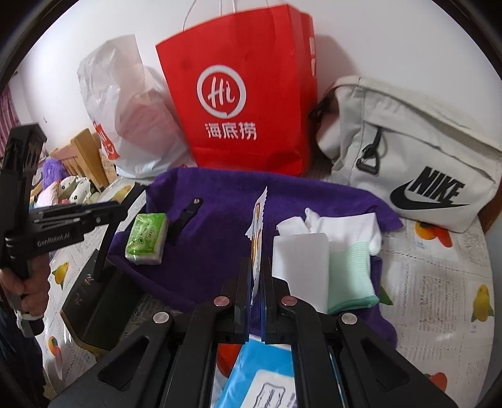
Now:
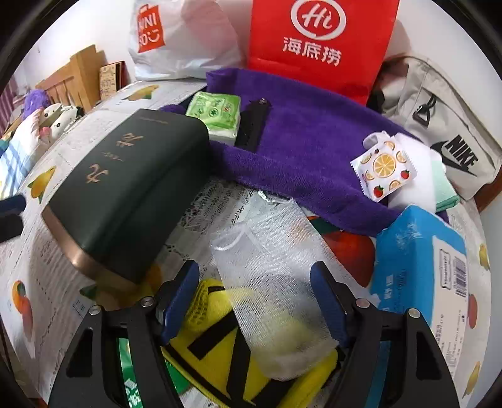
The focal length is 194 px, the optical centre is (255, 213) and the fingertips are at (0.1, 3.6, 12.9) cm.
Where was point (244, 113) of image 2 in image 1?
[176, 222]
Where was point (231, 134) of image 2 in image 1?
[154, 256]
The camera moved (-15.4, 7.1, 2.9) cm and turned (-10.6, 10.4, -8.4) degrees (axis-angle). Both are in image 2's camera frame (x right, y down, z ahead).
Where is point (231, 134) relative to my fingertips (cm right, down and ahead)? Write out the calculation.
Same point in image 1: (154, 256)
Lens distortion: too large to triangulate
Depth ≈ 17.4 cm
Right of the camera ≈ -2.3 cm
Down from the camera ≈ -7.6 cm
Offset = (right, down, depth) - fingertips = (-2.3, -7.6, 17.4) - (0.1, 3.6, 12.9) = (-2.4, -11.2, 4.5) cm
Is that point where the fingertips would close? no
